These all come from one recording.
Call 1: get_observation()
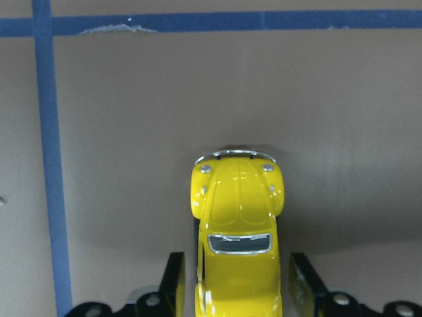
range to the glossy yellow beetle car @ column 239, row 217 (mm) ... 141
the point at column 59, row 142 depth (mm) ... 169
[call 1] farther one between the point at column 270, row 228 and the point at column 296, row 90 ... point at column 296, row 90
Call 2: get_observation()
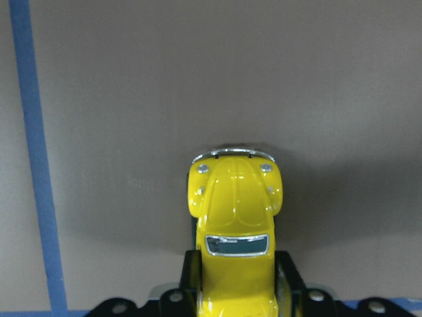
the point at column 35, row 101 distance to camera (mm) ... 158
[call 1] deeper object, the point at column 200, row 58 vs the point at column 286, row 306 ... point at column 200, row 58
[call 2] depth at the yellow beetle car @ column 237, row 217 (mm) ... 139
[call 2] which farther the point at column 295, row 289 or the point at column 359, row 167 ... point at column 359, row 167
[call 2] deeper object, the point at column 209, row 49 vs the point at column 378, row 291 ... point at column 378, row 291
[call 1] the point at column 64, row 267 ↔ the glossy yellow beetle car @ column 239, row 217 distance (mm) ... 110
